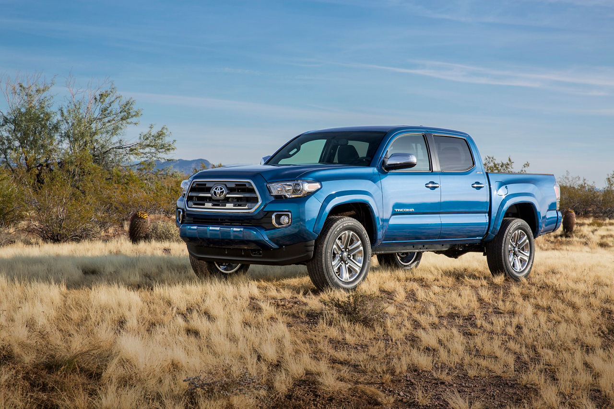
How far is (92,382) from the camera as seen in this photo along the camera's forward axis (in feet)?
13.6

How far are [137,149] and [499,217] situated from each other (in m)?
24.6

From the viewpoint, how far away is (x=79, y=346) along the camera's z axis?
4.69m

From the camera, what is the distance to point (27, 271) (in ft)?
28.3

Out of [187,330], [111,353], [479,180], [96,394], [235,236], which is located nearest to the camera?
[96,394]

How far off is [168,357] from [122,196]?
1544 centimetres

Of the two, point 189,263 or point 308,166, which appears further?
point 189,263

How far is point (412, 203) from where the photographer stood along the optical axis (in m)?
7.74

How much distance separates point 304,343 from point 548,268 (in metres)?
7.11

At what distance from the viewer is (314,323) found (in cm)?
605

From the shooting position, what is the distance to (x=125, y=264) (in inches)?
388

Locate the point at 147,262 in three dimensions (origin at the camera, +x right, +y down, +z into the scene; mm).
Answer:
(-2689, 983, 9836)

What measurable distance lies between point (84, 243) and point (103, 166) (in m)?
15.3

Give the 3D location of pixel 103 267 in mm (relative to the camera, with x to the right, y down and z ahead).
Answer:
(-3250, 1007, 9312)

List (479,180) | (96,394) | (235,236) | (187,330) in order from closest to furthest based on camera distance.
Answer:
(96,394) → (187,330) → (235,236) → (479,180)

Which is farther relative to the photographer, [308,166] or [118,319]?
[308,166]

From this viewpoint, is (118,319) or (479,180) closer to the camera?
(118,319)

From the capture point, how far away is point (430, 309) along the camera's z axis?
6820 mm

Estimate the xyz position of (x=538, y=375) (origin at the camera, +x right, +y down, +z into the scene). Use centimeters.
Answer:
(180, 133, 454)

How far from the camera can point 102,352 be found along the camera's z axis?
184 inches

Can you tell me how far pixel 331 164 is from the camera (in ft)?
24.9

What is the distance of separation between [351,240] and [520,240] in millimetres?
3597

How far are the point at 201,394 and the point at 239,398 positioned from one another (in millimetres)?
259
